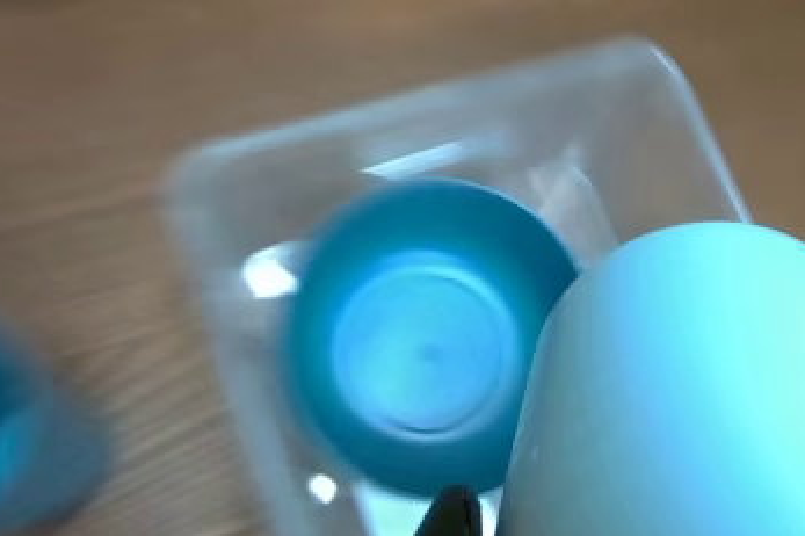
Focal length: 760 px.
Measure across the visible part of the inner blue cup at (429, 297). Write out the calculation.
Real span: about 16.4 cm
Opposite edges: (367, 474), (471, 183)
Span in pixels = sqrt((471 - 367)^2 + (474 - 183)^2) = 309 px
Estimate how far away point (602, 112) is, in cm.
45.9
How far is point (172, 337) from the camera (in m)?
0.452
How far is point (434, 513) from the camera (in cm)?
8.4
